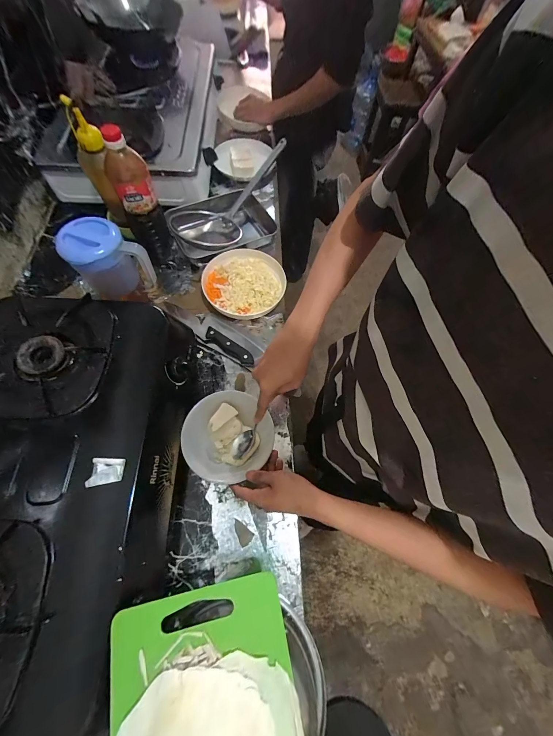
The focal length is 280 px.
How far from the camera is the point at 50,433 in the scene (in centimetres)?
50.9

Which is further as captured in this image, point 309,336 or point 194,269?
point 194,269

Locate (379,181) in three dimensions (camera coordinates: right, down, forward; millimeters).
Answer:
(112, -202, 301)

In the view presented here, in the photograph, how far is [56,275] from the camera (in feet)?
2.231

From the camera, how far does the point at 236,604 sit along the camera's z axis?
347 mm

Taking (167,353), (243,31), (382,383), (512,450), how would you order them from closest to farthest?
(512,450), (382,383), (167,353), (243,31)

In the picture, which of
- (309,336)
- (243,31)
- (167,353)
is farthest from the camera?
(243,31)

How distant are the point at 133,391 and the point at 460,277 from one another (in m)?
0.580

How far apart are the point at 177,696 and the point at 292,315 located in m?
0.461

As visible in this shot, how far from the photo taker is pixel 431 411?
0.277 meters

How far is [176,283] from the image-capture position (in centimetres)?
68.1

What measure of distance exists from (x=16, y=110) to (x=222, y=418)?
0.908 meters

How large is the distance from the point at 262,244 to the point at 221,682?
790mm

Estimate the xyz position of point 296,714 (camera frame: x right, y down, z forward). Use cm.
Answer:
(2.2, 38.1, 30.5)

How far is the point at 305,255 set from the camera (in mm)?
1659

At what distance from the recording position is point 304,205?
4.331 feet

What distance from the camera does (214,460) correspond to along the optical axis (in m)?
0.501

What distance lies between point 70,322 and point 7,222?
0.369m

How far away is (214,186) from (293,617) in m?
1.063

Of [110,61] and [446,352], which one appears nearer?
[446,352]

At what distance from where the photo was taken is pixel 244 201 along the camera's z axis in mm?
769

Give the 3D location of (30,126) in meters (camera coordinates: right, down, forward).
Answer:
(-0.618, -0.607, 0.697)

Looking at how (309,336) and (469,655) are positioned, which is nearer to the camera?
(309,336)
